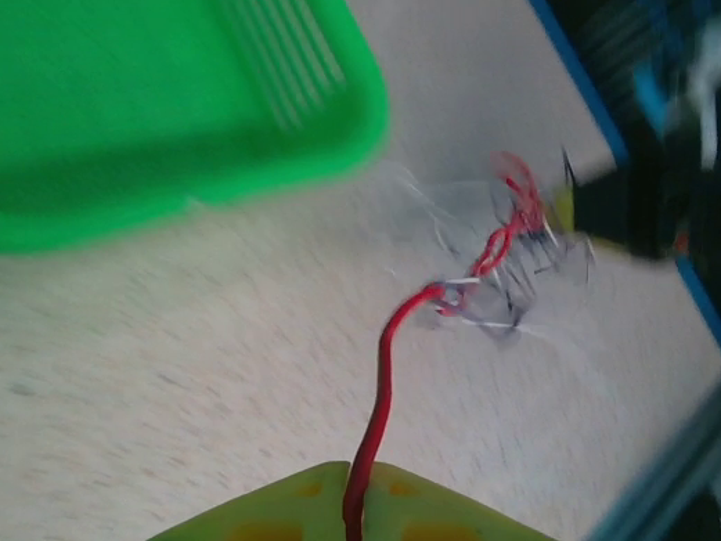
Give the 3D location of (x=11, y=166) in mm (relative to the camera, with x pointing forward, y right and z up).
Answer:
(296, -195, 58)

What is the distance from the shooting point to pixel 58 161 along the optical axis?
0.311 m

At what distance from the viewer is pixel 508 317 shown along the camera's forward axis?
46.4cm

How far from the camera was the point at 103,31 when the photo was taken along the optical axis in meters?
0.355

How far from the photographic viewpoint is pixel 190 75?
0.378 meters

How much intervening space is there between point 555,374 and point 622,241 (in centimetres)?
17.8

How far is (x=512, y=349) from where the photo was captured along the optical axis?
453mm

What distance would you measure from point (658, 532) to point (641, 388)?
0.130 meters

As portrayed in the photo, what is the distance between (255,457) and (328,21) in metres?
0.270

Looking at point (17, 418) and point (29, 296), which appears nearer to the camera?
point (17, 418)

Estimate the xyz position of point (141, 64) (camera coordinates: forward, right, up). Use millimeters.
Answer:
(361, -147, 138)

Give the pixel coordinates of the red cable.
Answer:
[381,379]

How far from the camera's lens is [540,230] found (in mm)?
378

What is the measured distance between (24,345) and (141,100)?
0.173 m

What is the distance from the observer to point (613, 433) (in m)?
0.481

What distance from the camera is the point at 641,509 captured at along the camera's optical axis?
0.467 m

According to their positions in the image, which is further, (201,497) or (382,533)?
(201,497)

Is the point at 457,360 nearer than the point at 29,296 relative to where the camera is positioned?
No
